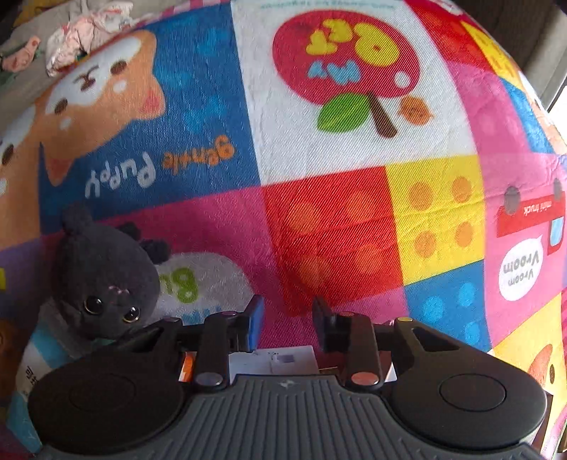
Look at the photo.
- Of the two, point 338,414 and point 229,85, which is closest to the camera?
- Point 338,414.
- Looking at this photo, what's the depth of point 218,270?
- 18.3cm.
- Under 40cm from the camera, point 407,288?
- Yes.
- Let me know the depth of point 468,112.
- 18.8cm.
- More than 10cm between the camera and point 395,70?
- Yes.
